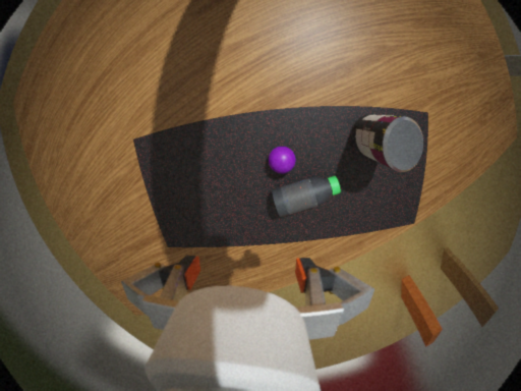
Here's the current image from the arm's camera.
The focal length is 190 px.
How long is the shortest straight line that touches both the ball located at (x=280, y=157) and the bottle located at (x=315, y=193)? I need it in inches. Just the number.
0.9
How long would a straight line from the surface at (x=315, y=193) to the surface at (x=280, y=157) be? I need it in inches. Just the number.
3.1
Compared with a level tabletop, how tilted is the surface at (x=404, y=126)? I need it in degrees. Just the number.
1
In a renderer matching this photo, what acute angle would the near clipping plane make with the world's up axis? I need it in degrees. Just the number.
67
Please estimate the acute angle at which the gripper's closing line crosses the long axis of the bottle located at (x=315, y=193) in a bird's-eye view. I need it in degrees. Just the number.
20
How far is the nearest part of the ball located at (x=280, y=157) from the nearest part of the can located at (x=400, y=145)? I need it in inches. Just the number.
4.2
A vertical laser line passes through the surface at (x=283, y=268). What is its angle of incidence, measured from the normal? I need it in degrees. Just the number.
0
